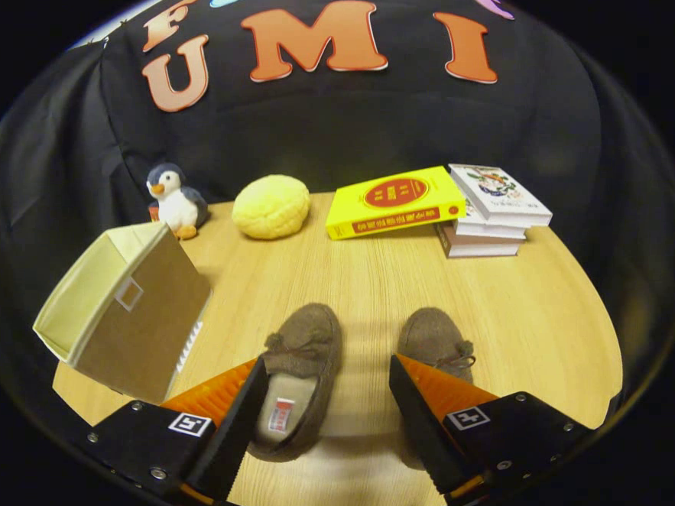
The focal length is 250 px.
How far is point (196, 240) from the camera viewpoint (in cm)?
56.8

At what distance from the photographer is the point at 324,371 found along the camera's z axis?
0.751 ft

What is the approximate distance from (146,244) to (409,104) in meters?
0.638

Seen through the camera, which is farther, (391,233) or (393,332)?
(391,233)

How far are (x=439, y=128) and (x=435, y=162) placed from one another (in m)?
0.107

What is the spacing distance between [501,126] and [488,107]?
0.068 m

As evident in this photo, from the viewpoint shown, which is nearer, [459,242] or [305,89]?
[459,242]

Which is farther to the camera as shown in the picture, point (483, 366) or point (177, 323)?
point (177, 323)

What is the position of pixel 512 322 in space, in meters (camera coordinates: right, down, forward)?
(0.265, 0.116, 0.297)

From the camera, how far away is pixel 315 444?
204 millimetres

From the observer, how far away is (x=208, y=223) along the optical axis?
2.054ft

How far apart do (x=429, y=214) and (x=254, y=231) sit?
0.345m

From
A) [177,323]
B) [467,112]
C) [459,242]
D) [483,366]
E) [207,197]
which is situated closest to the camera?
[483,366]

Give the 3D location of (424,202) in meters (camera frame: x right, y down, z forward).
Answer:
(0.159, -0.105, 0.430)

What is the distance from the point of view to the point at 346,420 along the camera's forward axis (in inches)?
9.06

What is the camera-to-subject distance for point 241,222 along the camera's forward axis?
0.480 m

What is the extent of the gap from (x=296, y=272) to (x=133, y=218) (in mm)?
886

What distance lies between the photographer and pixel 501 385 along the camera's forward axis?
0.750ft

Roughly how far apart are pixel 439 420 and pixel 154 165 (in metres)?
1.121

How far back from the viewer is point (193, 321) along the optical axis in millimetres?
349

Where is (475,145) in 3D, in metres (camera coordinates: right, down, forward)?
(0.366, -0.325, 0.530)

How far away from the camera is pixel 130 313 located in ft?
0.707

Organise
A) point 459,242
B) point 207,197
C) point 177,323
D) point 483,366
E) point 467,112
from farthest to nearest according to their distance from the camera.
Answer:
point 207,197
point 467,112
point 459,242
point 177,323
point 483,366
